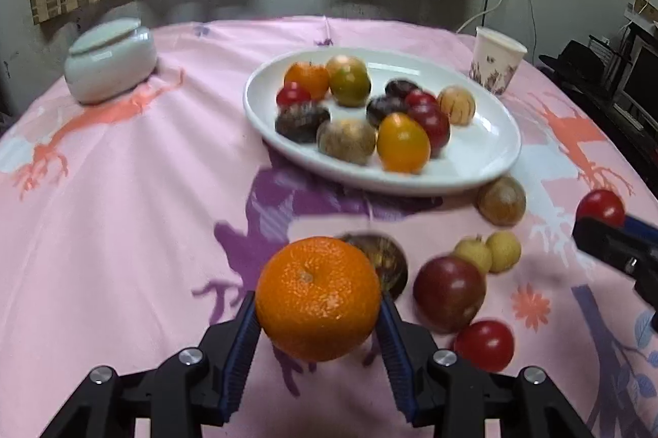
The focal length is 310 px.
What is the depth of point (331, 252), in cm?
10.7
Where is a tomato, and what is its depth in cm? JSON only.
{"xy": [484, 343], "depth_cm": 12.4}
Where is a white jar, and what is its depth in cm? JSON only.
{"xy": [112, 57], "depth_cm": 28.1}
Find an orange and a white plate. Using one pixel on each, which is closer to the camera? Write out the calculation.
Orange: pixel (317, 295), depth ≈ 9.5 cm
White plate: pixel (484, 148), depth ≈ 25.1 cm
Compare the depths: 9.5 < 25.1
Answer: orange
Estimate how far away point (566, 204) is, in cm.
21.9
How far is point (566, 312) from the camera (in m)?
0.155
